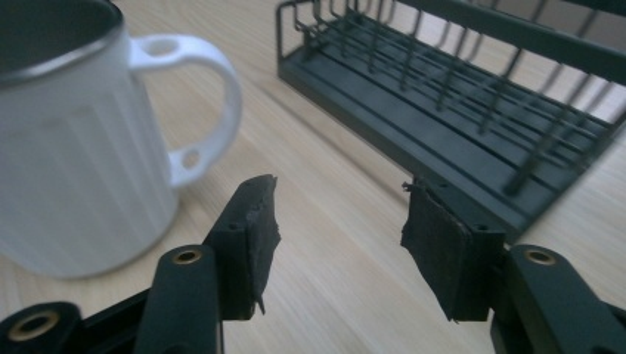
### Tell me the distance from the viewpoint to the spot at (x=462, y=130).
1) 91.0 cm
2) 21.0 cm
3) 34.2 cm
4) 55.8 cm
2

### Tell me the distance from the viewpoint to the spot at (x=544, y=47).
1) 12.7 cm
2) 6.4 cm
1

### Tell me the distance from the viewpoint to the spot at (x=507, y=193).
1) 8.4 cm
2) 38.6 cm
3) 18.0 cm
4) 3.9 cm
3

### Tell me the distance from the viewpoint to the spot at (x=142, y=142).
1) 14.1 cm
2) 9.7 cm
1

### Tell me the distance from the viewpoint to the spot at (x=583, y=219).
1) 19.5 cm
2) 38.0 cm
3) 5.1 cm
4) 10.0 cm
1

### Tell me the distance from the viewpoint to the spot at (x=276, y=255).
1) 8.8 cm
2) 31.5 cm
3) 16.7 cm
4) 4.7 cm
3

